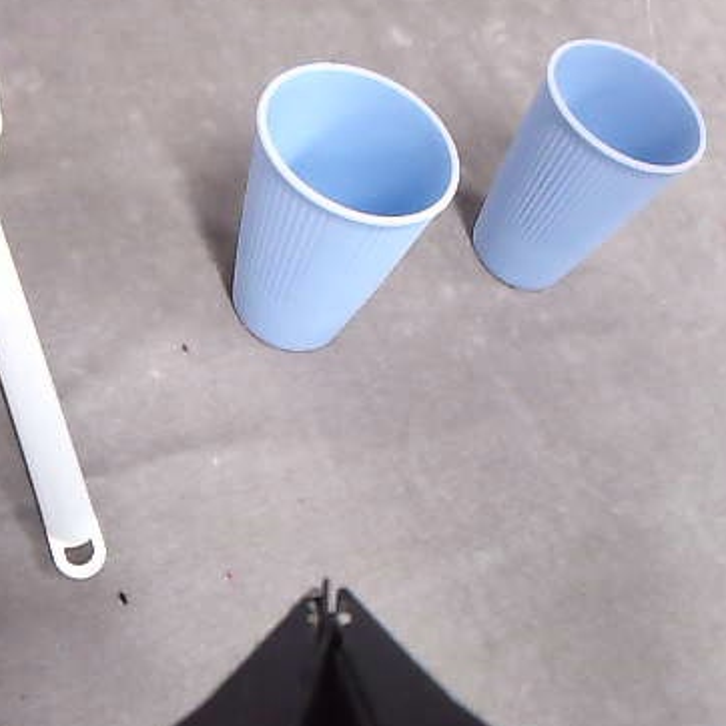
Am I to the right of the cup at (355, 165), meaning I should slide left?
No
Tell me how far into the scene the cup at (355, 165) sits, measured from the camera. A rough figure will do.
Approx. 16 inches
